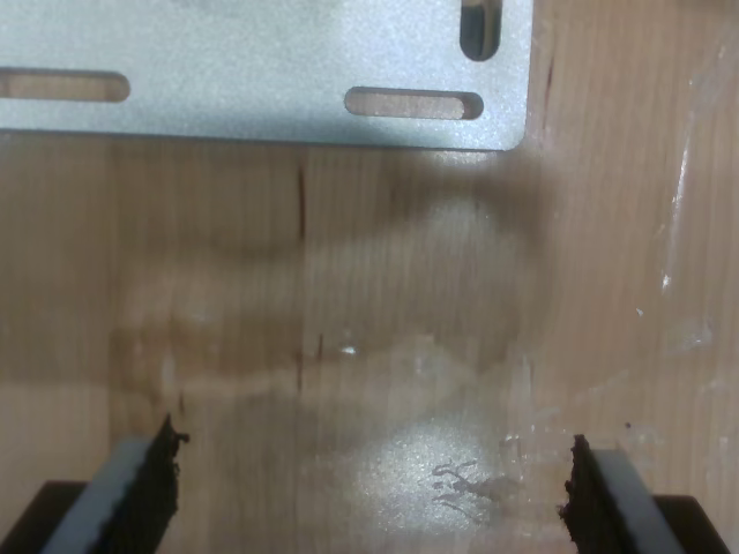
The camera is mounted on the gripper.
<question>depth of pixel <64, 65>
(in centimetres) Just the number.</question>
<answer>15</answer>
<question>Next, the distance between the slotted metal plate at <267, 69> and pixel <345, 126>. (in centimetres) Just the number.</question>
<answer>2</answer>
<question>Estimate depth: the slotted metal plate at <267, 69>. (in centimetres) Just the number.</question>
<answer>16</answer>
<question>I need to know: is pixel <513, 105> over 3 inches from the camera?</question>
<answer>yes</answer>
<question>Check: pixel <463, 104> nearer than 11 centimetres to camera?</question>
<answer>no</answer>
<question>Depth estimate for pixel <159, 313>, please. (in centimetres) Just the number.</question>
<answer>17</answer>
